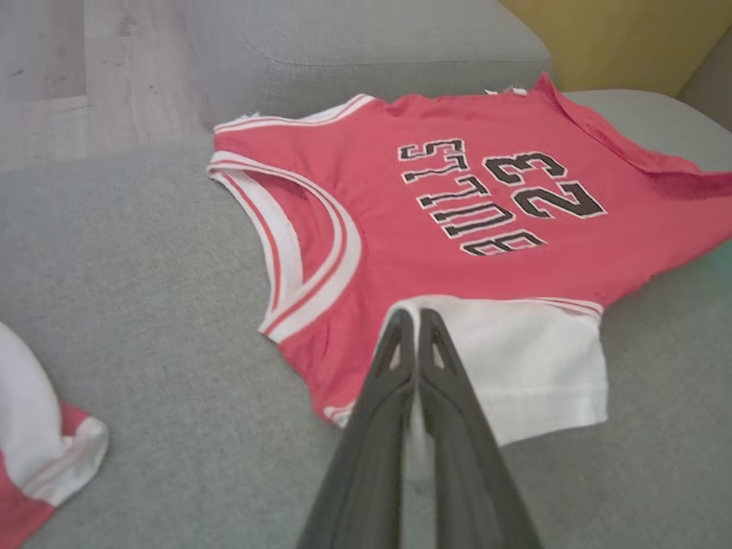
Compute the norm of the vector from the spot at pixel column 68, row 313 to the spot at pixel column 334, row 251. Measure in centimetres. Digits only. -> 14.5
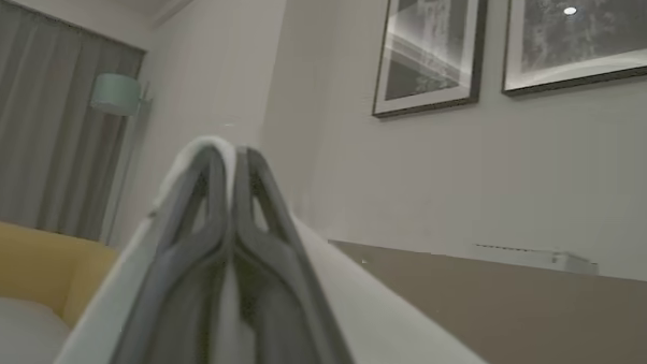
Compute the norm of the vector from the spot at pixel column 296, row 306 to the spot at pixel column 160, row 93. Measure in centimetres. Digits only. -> 323.2
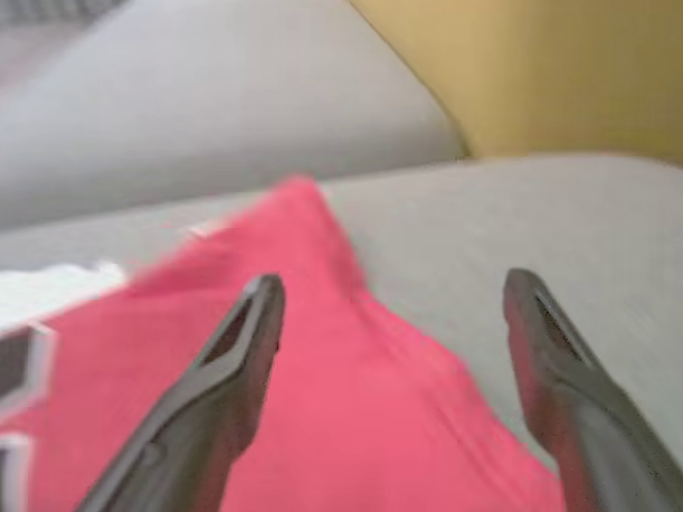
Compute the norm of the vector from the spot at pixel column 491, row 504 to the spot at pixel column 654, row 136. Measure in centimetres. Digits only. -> 49.1
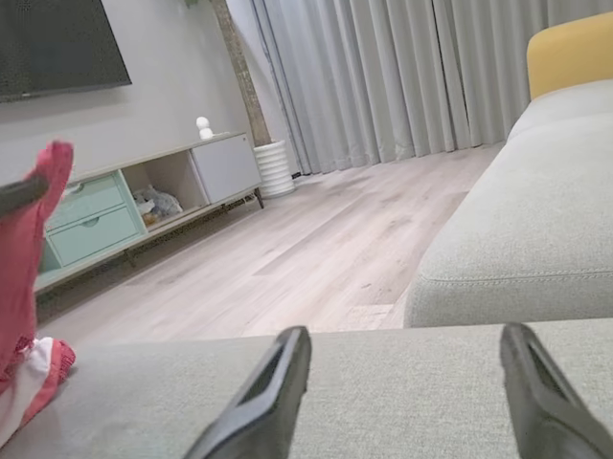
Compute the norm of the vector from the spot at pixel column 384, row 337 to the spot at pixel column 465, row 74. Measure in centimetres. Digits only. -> 339.2
